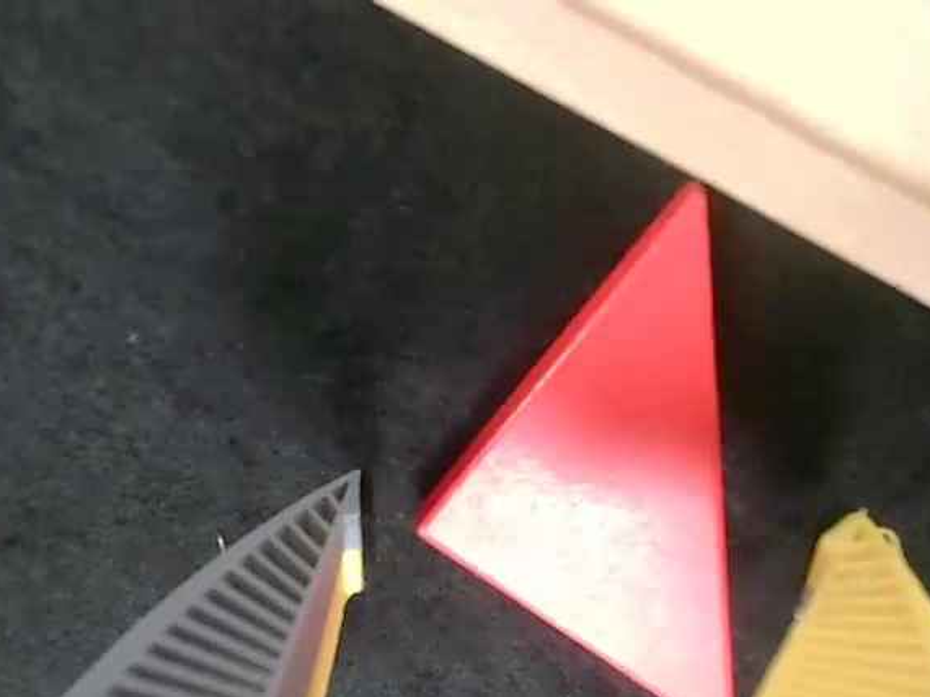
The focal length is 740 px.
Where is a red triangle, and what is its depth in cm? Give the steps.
Position in the image: (583, 501)
Endpoints: (449, 471), (720, 457)
Size in the image = √((720 − 449)² + (471 − 457)²) = 271 px
Physical size ≈ 4.3 cm
Distance = focal length × physical size ÷ size in the image = 740 × 4.3 ÷ 271 = 11.7 cm
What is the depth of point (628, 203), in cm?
11.1
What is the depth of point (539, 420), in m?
0.118
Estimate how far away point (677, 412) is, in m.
0.115
